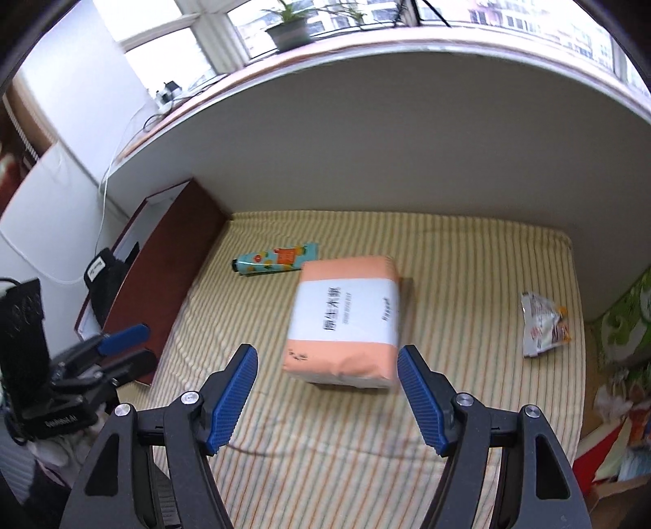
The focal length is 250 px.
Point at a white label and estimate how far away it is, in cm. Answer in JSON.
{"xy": [330, 309], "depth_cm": 19.9}
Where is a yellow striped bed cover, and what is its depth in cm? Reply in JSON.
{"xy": [310, 456], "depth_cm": 18.1}
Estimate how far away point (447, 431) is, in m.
0.060
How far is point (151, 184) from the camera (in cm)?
36.9
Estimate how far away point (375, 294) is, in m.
0.194
